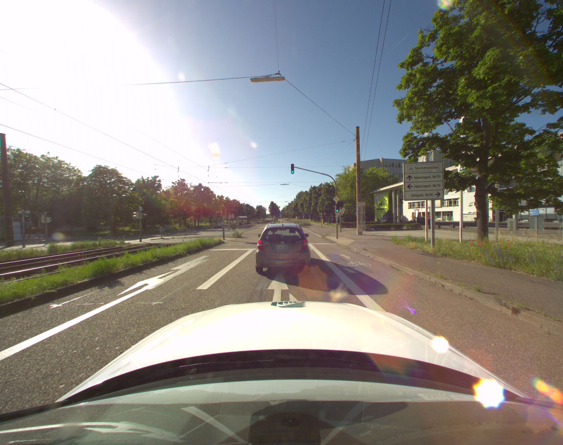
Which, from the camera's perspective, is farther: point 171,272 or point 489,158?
point 489,158

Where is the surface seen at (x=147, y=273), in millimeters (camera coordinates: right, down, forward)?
(-4291, 1612, 6569)

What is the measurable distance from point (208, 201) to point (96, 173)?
105 ft

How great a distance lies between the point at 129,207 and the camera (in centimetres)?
3975

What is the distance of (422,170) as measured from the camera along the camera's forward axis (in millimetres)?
10070

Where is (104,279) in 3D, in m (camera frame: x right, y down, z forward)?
(-4.88, 1.56, 5.69)

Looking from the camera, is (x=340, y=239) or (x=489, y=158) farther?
(x=340, y=239)

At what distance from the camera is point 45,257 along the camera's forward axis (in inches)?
410

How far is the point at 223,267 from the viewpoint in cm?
724

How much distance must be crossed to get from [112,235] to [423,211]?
85435 millimetres

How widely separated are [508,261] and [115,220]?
172 ft

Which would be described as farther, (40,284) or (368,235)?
(368,235)

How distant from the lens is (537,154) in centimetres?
816

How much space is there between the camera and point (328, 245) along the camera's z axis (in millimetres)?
13849

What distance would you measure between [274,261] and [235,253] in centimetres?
520

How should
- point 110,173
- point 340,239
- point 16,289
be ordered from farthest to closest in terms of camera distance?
1. point 110,173
2. point 340,239
3. point 16,289

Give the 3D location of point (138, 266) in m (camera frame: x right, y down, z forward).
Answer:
(-4.92, 1.49, 7.06)

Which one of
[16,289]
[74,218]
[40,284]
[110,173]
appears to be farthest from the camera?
[110,173]

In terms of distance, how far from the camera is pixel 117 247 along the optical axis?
14.9 m

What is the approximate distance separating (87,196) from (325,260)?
4446cm

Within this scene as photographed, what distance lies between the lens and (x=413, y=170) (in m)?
10.1

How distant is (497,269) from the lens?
609 cm

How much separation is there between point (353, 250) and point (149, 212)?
147 ft
